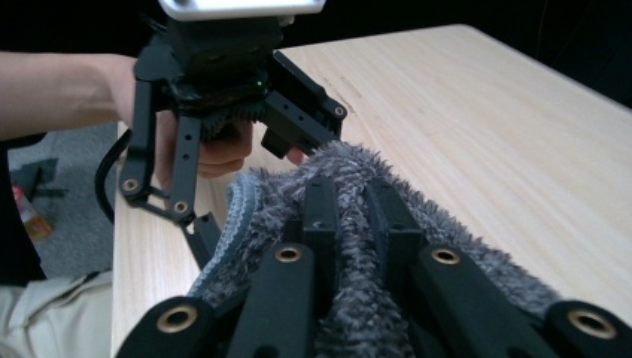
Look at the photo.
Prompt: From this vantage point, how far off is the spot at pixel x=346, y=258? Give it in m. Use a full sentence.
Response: The camera sees the spot at pixel x=346, y=258 at a depth of 0.08m.

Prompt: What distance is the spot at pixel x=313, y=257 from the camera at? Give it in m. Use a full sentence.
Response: The spot at pixel x=313, y=257 appears at a camera distance of 0.07m.

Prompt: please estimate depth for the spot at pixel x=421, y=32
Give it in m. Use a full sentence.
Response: In camera coordinates, the spot at pixel x=421, y=32 has a depth of 0.59m.

